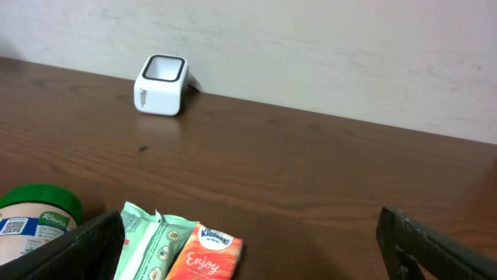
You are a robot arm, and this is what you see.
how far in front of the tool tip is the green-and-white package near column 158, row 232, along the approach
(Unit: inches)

4.1 inches

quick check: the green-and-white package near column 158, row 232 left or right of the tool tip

left

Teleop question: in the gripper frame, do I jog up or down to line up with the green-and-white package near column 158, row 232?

down

